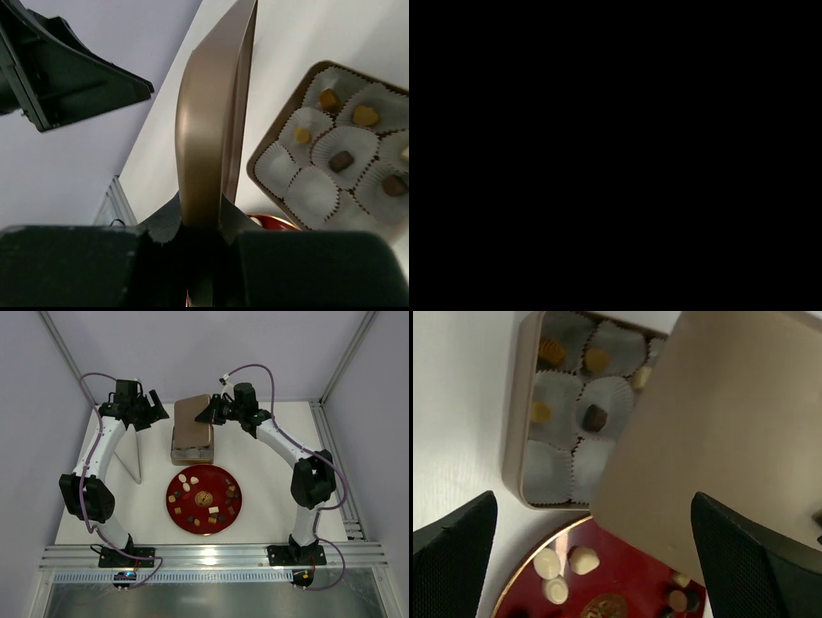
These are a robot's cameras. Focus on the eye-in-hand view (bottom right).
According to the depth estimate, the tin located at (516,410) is 334 millimeters from the camera.
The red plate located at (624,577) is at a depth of 459 millimeters.
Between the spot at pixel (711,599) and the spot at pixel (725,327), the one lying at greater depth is the spot at pixel (725,327).
